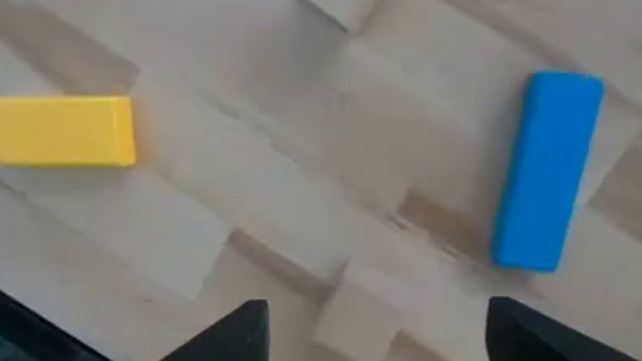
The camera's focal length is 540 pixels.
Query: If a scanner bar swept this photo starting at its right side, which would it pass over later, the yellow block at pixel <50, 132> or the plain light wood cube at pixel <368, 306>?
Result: the yellow block
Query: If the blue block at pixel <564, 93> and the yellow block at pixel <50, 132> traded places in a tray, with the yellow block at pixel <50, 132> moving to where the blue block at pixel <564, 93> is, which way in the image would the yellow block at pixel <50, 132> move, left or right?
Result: right
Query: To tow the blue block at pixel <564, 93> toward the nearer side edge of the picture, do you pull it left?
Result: no
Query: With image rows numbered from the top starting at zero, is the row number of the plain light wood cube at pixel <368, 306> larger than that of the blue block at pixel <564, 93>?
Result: yes
